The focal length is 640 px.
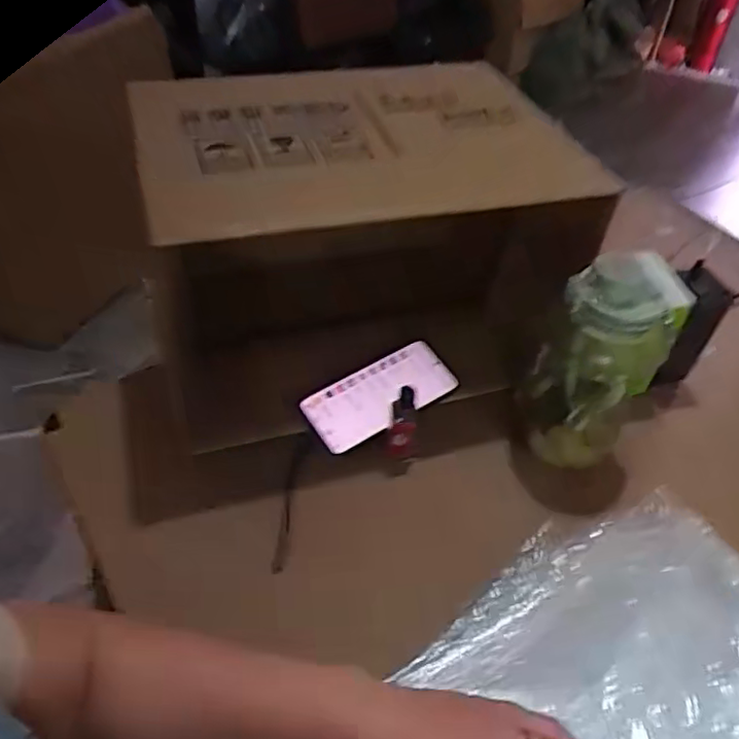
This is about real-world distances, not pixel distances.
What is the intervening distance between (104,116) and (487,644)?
521 millimetres

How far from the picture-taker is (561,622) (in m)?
0.512

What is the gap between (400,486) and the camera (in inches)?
24.25

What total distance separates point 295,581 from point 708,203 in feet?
8.451

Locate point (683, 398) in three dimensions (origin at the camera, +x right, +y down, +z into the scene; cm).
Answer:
(34.8, 3.2, 70.7)

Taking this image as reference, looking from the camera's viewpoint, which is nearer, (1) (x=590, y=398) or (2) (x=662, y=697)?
(2) (x=662, y=697)

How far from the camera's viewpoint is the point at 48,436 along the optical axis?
2.086 ft

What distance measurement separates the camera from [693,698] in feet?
1.582

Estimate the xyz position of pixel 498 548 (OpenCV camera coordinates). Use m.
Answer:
(0.122, 0.168, 0.602)

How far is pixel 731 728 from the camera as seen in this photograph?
1.538ft

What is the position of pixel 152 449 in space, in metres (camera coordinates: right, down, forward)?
(-0.210, 0.077, 0.620)

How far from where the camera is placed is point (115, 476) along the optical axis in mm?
608

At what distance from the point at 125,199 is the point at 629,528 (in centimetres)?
53.5

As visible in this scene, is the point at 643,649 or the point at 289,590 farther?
the point at 289,590

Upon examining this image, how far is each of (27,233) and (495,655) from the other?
22.61 inches

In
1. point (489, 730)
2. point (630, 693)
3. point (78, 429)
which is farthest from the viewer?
point (78, 429)

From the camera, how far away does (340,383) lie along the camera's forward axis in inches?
26.21

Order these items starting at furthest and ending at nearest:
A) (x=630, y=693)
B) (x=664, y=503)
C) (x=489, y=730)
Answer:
1. (x=664, y=503)
2. (x=630, y=693)
3. (x=489, y=730)

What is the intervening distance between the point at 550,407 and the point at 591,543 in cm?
13.8

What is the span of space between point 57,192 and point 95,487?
274 millimetres

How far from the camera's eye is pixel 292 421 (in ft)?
2.125

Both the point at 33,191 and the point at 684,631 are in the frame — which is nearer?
the point at 684,631

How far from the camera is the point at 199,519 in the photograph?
59.1 centimetres
